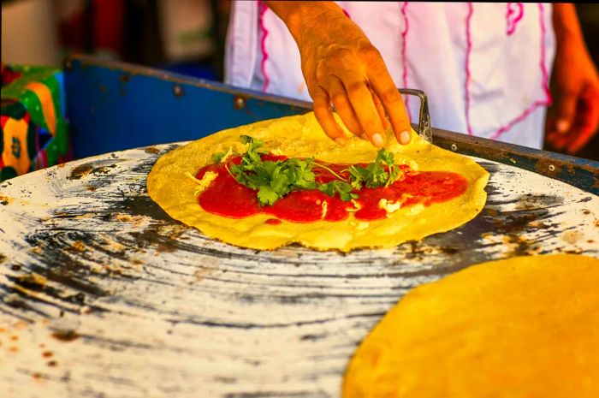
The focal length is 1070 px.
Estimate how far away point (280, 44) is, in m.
1.45
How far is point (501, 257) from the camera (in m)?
0.98
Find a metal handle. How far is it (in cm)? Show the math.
Location: (423, 115)
Opposite edges: (413, 89), (431, 143)
Apparent span = sqrt((431 - 413)^2 + (143 - 89)^2) = 57 px
Actual span ≈ 6.4 cm
Depth = focal length * actual span / apparent span = 1070 * 6.4 / 57 = 120.1 cm
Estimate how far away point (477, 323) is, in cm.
89.9
